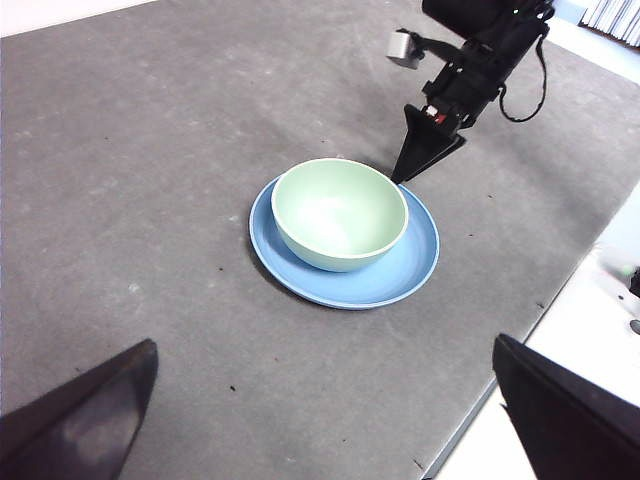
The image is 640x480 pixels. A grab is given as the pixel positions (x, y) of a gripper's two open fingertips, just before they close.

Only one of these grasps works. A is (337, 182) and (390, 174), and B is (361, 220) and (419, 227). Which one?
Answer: B

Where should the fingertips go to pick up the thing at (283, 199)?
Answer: [[263, 205], [309, 215]]

